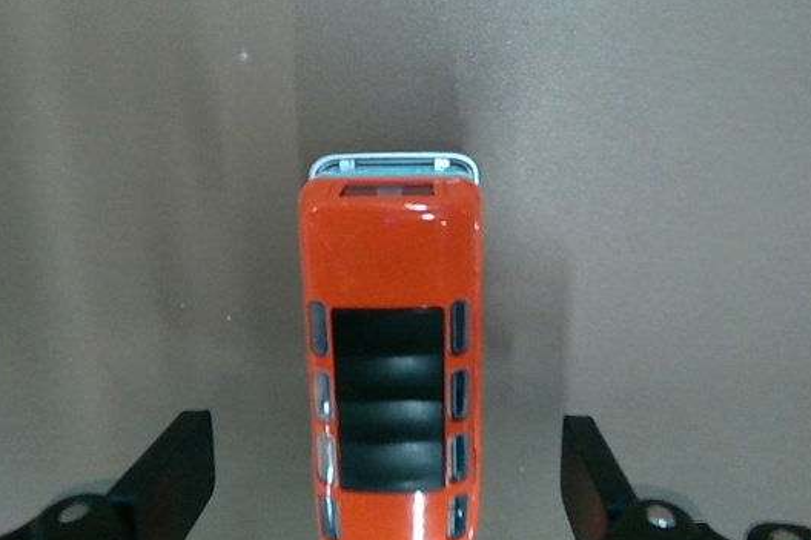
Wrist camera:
whats the distance gripper tips -> the bus near (393, 398)
I need it in cm. Number only.
2.7
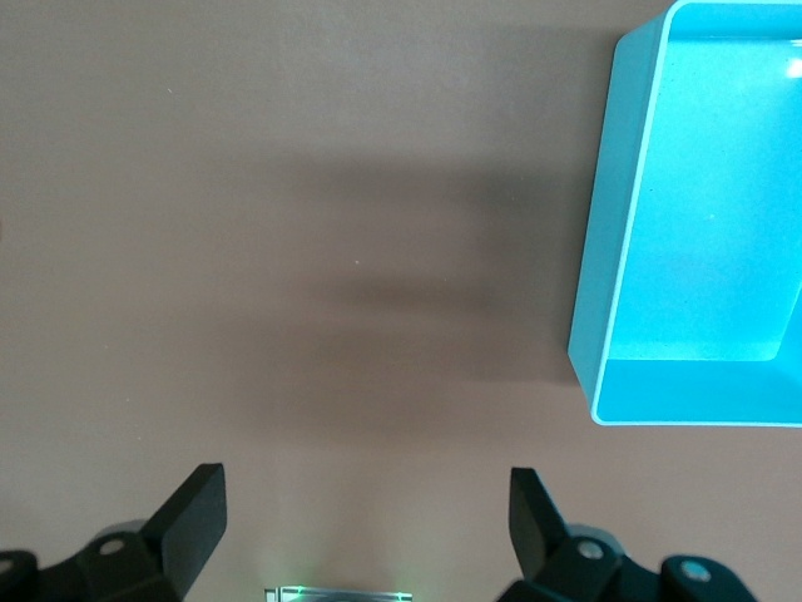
whats the distance gripper tips -> the box near (614, 251)
I need it in cm. Number only.
29.3
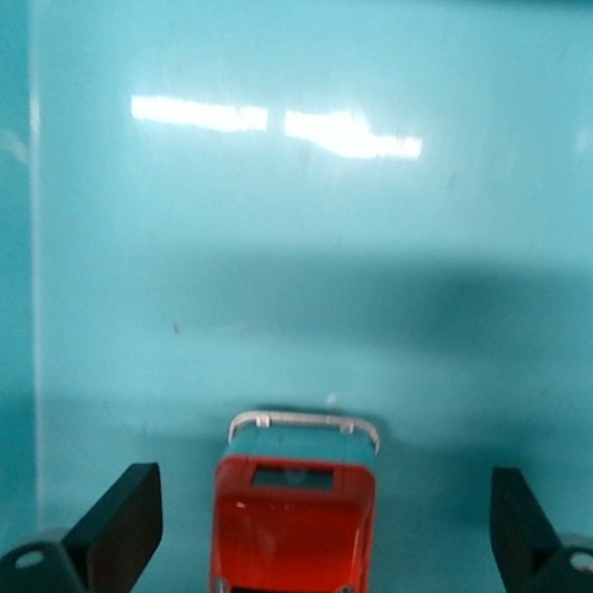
whats the distance gripper tips -> the bus
I need it in cm. Number only.
1.7
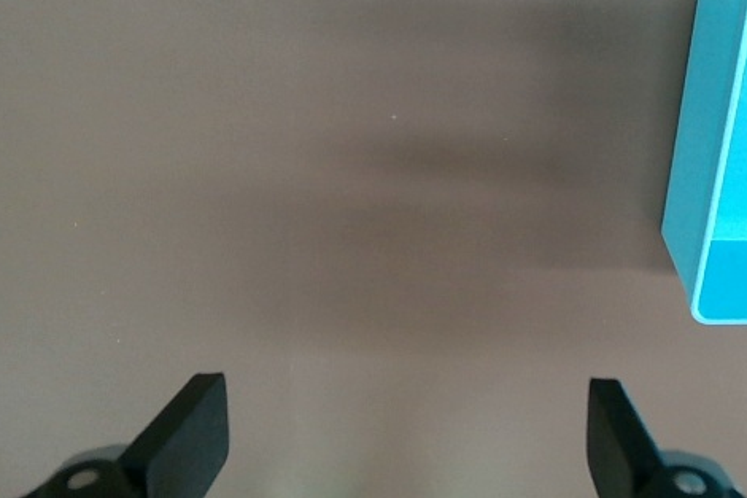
whats the distance gripper tips -> the box near (704, 104)
I need it in cm. Number only.
31.7
